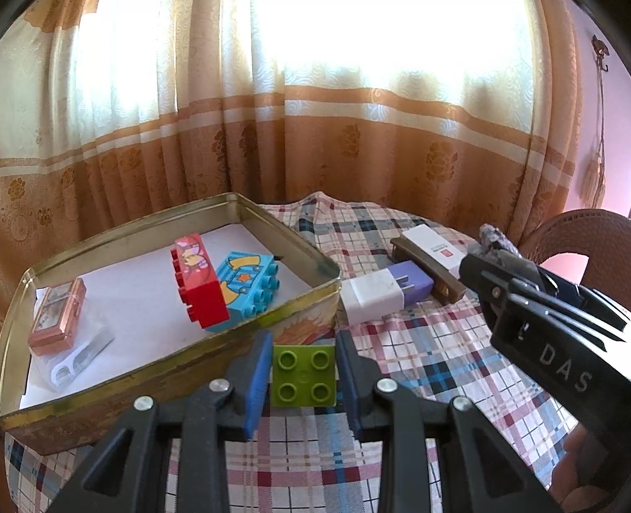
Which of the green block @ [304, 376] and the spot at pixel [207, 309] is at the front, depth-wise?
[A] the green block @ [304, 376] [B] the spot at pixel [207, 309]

A

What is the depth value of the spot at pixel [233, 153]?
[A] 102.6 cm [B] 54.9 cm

B

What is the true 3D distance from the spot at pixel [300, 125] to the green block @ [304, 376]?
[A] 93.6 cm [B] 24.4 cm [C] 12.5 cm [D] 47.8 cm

D

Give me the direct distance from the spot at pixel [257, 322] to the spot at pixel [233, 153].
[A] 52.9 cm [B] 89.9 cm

A

